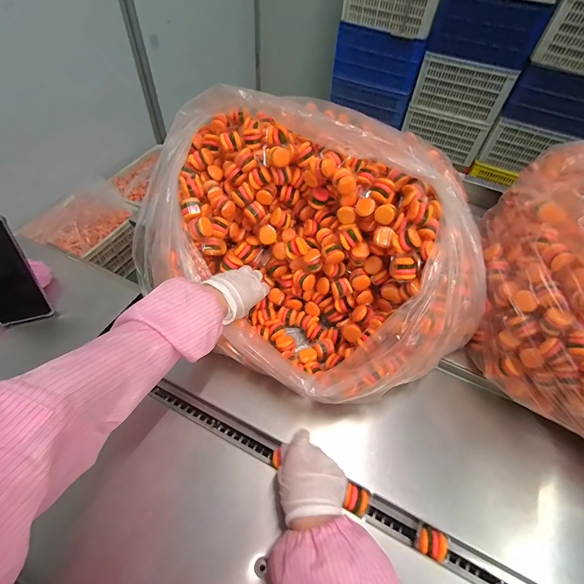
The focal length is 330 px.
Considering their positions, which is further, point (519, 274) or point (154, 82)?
point (154, 82)

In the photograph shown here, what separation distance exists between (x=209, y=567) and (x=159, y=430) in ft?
0.589

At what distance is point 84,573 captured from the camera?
14.66 inches

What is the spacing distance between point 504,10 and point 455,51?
0.226m

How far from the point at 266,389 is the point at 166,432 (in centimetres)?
16.5

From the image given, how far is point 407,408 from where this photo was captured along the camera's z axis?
1.061 m

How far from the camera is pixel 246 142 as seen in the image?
54.5 centimetres

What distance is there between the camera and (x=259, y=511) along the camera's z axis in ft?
1.365

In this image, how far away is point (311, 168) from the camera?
0.504 metres

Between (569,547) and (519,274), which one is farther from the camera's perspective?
(569,547)

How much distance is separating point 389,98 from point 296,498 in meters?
2.105

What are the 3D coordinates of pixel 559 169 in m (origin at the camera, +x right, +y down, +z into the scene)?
(0.401, -0.184, 0.493)

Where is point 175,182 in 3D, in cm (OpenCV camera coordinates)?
(-18.7, -17.5, 52.8)

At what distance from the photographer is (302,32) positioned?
2123 mm

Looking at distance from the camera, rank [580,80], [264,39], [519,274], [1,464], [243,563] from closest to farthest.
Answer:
[1,464]
[243,563]
[519,274]
[580,80]
[264,39]

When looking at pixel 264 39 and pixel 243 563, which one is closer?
pixel 243 563

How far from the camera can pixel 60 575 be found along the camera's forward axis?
366 mm

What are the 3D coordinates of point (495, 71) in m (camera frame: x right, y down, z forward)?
(1.003, -1.083, 1.616)

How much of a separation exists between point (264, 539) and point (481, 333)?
427mm

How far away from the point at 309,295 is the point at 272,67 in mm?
2333

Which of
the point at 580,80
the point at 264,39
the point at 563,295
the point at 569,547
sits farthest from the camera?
the point at 264,39

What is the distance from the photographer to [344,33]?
5.797 feet

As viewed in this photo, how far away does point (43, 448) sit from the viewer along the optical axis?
25.3 cm
